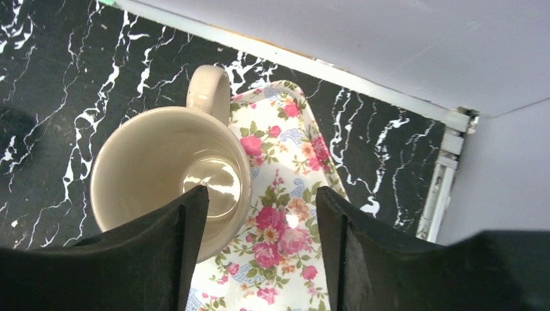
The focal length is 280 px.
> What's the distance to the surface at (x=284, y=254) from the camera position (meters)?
About 0.294 m.
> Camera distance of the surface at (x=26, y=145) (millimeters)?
About 295 mm.
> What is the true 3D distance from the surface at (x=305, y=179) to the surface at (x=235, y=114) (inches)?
About 4.1 in.
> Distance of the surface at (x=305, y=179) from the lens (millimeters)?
About 304 mm.
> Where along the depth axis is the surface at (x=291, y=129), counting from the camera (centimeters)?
About 31.0 cm.
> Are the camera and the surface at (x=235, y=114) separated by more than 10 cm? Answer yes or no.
Yes.
